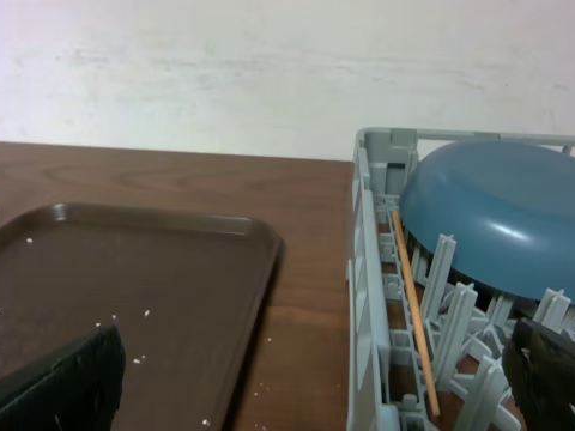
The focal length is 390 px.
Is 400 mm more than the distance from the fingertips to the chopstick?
Yes
